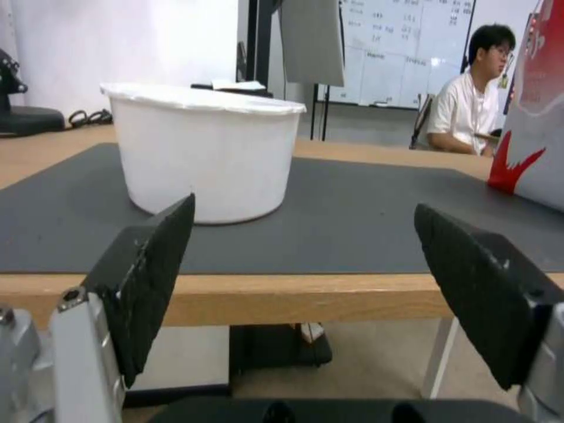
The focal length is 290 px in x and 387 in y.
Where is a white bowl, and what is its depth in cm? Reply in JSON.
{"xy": [205, 155], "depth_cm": 26.1}
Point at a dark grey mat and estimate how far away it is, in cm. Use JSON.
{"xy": [353, 211], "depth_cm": 38.1}
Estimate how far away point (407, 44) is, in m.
2.765
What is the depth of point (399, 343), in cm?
139.9
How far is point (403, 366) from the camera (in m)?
1.277
